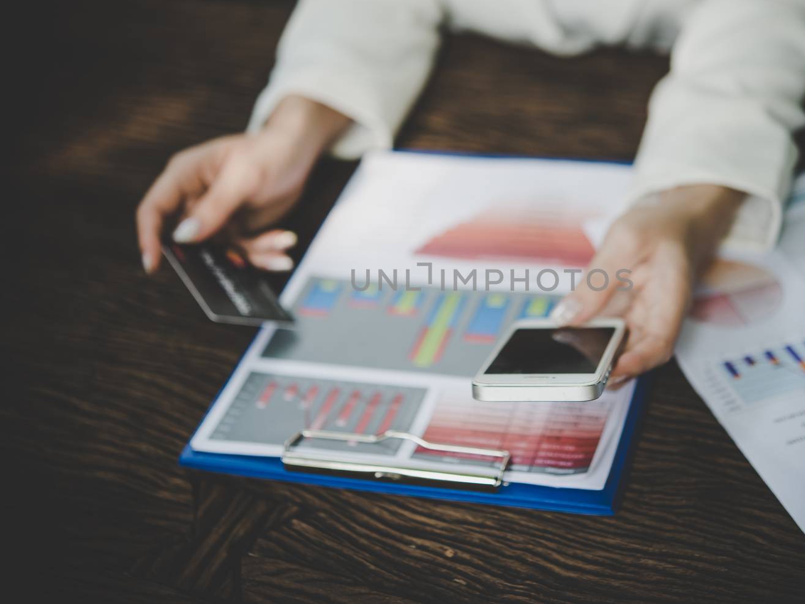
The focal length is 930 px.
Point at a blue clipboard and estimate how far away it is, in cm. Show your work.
Pixel: (501, 494)
Opposite edges: (187, 467), (638, 428)
Size in pixels = √((638 - 187)² + (467 - 428)²) = 453 px
Actual size ≈ 22.7 cm
Distance from the camera = focal length × actual size / size in pixels = 930 × 22.7 / 453 = 46.6 cm
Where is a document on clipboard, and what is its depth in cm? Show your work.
Pixel: (428, 329)
Opposite edges: (201, 466), (628, 176)
Size in pixels = √((628 - 201)² + (466 - 176)²) = 516 px
Actual size ≈ 30.5 cm
Distance from the camera = focal length × actual size / size in pixels = 930 × 30.5 / 516 = 55.0 cm
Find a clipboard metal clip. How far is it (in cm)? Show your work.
Pixel: (388, 470)
Opposite edges: (282, 450), (505, 470)
Size in pixels = √((505 - 282)² + (470 - 450)²) = 224 px
Actual size ≈ 11.4 cm
Distance from the camera = focal length × actual size / size in pixels = 930 × 11.4 / 224 = 47.3 cm
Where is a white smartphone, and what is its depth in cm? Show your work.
Pixel: (550, 361)
Opposite edges: (473, 383), (620, 343)
Size in pixels = √((620 - 473)² + (383 - 343)²) = 152 px
Actual size ≈ 7.8 cm
Distance from the camera = focal length × actual size / size in pixels = 930 × 7.8 / 152 = 47.7 cm
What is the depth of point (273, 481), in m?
0.486
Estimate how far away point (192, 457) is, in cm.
49.4
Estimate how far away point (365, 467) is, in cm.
47.1
